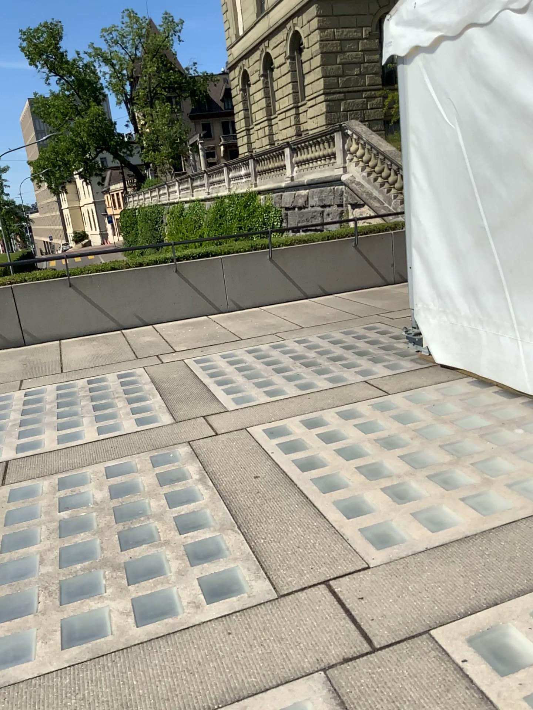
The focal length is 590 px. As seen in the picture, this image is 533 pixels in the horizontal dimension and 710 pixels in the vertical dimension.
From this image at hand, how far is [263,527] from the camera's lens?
8.80 feet

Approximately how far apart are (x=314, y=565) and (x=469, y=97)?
314 centimetres

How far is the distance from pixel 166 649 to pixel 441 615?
0.95 meters

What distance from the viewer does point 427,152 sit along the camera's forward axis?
462 cm

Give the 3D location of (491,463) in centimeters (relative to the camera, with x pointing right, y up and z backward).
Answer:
(121, -62, -314)

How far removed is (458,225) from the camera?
426cm

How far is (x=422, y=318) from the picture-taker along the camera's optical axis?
4930 millimetres

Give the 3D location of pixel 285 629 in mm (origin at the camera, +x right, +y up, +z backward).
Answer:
(72, -988, -2057)

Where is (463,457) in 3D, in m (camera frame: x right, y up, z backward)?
(1.09, -0.61, -3.22)

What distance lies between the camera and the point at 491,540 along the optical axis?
244cm

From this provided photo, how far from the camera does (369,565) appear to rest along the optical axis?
235 cm

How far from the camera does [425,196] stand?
4719 mm

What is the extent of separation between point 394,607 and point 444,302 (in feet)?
9.81

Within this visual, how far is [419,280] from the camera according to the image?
4.89m

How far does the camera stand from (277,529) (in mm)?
2660

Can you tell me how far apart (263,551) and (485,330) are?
253 centimetres
